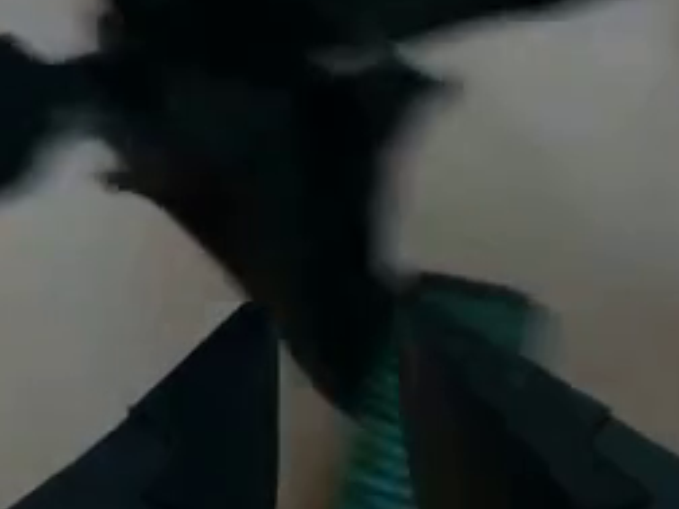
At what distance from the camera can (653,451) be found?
0.071 metres

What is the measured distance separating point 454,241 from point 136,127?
0.129 meters

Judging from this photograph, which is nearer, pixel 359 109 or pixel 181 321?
pixel 359 109

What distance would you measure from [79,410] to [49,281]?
0.050m

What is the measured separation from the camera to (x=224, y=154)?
16.8 cm

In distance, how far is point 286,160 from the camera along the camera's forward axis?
174mm

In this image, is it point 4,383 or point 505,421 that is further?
point 4,383

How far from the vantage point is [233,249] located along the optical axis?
194mm

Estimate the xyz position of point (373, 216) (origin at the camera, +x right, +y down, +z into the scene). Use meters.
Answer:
(0.007, -0.009, 0.194)

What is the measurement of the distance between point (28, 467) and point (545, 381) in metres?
0.167

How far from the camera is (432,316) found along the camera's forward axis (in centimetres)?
10.2

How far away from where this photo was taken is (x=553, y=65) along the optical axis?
1.105 ft

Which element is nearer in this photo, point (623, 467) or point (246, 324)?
point (623, 467)

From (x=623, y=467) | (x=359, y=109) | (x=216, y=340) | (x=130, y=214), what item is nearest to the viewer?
(x=623, y=467)

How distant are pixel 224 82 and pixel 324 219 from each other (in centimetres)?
3.9

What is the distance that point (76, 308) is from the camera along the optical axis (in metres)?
0.252

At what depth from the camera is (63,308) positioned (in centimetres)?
25.2

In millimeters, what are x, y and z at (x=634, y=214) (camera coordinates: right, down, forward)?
(90, -13, 278)

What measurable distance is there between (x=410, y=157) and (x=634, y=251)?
77mm

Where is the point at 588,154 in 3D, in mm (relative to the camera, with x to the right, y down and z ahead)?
(82, -34, 299)

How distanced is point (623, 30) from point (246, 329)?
0.988 ft

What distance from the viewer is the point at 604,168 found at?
294mm

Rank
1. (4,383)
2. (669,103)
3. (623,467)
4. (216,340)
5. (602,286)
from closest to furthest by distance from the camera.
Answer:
(623,467) < (216,340) < (4,383) < (602,286) < (669,103)
